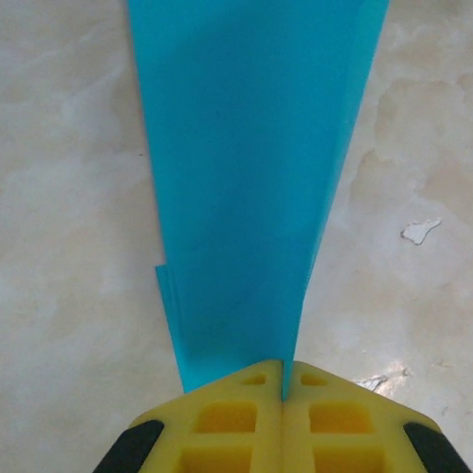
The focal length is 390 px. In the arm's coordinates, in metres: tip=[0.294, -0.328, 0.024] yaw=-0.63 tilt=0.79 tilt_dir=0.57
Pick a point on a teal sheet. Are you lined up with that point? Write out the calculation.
Teal sheet: at (252, 84)
Spot straight below the gripper: (271, 378)
Offset right in the image ≈ -0.009 m
Offset up in the image ≈ 0.085 m
Image right, in the arm's axes = (cos(yaw), sin(yaw)) = (cos(-0.63), sin(-0.63)) = (0.808, -0.589)
Image up, in the arm's axes = (-sin(yaw), cos(yaw)) = (0.589, 0.808)
Move = offset right * image right + offset up * image up = -0.009 * (0.808, -0.589) + 0.085 * (0.589, 0.808) = (0.043, 0.074) m
Goal = tip + move = (0.294, -0.328) + (0.043, 0.074) = (0.337, -0.254) m
Distance to move = sqrt(0.043^2 + 0.074^2) = 0.086 m
Lined up (within 0.02 m)? 0.086 >= 0.02, so no
